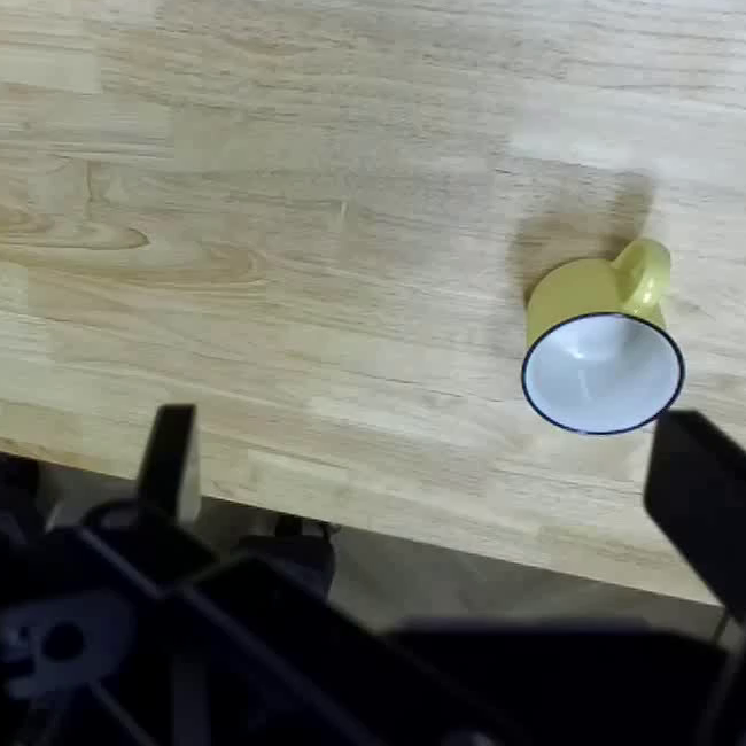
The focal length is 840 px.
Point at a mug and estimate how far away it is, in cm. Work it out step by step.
Location: (600, 374)
Opposite edges: (588, 258), (611, 434)
Apparent size = sqrt((611 - 588)**2 + (434 - 258)**2) = 177 px
True size ~ 11.8 cm
Depth = focal length * true size / apparent size = 840 * 11.8 / 177 = 56.0 cm
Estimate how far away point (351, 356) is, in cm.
67.7
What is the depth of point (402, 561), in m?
1.697
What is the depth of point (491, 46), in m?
0.523
